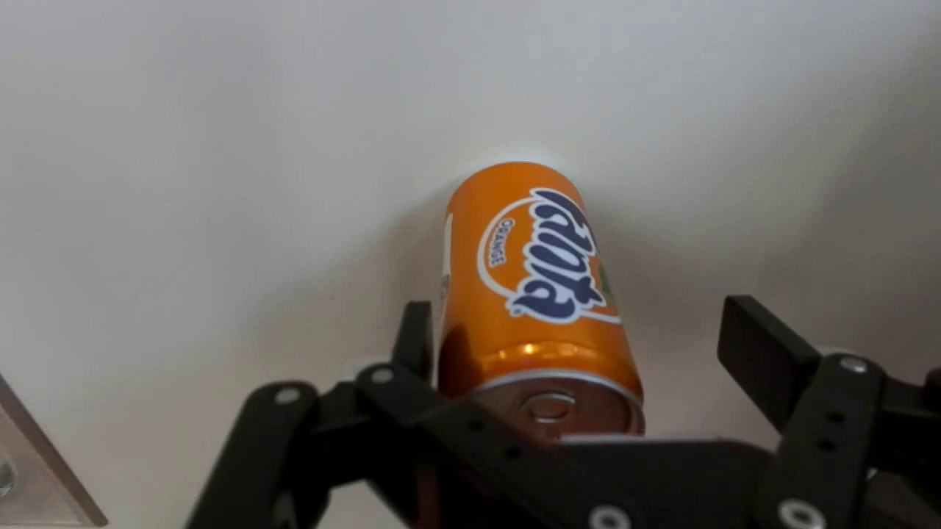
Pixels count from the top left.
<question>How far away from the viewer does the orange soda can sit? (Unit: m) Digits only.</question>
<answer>0.139</answer>
